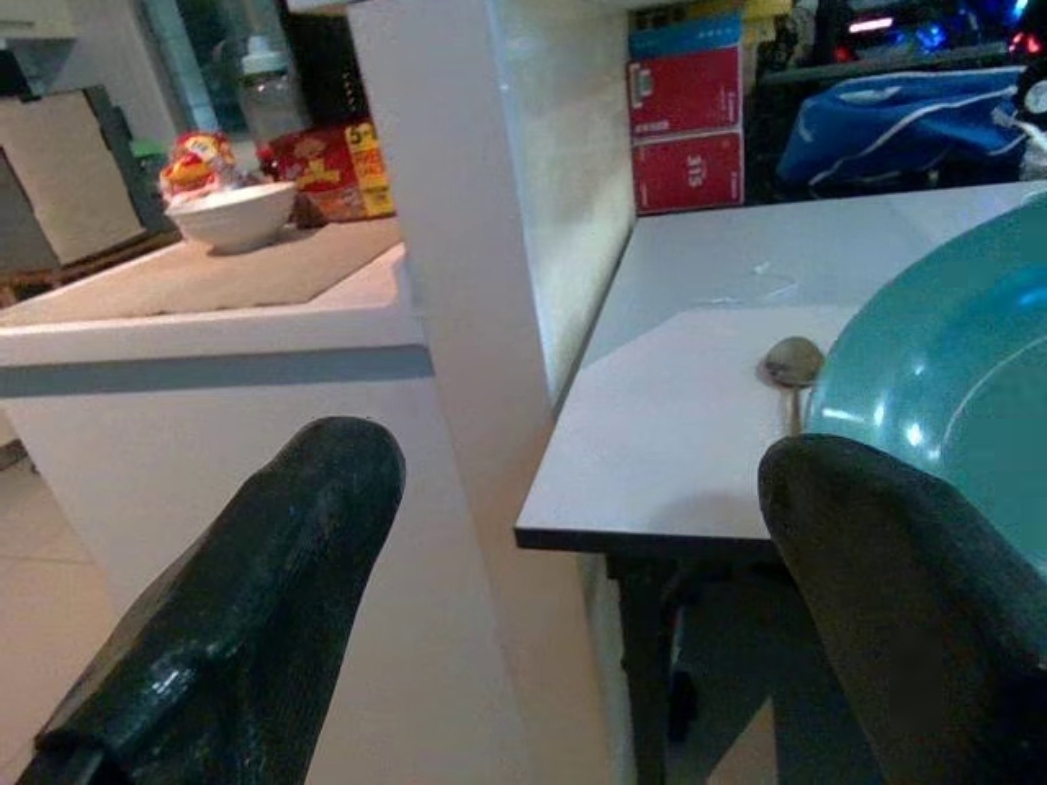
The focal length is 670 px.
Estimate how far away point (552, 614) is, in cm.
61.1
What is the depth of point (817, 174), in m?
0.94
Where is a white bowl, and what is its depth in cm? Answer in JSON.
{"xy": [241, 219], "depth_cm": 77.2}
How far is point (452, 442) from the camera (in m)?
0.53
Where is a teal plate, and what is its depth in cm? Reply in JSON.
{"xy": [933, 376], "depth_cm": 26.4}
